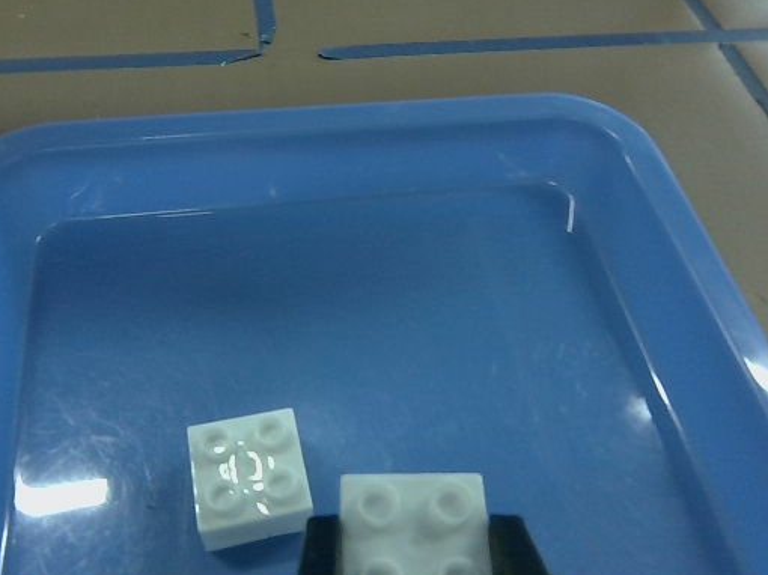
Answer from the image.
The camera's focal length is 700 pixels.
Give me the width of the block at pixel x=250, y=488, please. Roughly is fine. It's about 3 centimeters across.
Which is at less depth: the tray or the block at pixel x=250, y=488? The block is closer.
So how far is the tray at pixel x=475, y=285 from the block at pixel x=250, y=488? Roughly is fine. It's about 12 centimeters.
